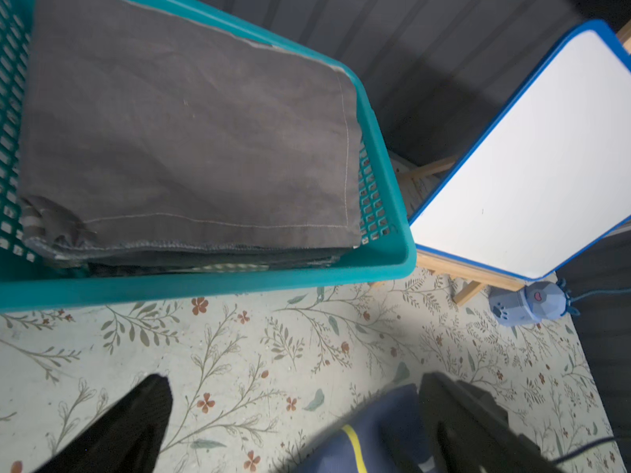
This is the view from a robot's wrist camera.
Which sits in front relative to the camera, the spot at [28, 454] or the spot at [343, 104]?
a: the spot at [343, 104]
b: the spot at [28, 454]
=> b
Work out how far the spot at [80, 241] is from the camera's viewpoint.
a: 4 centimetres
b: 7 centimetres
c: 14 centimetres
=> c
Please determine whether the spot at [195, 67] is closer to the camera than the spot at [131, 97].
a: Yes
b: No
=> b
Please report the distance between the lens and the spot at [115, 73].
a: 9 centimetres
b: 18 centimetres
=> b
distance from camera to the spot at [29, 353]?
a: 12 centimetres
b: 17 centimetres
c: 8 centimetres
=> b
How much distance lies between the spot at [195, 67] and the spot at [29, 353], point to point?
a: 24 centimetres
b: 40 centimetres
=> a
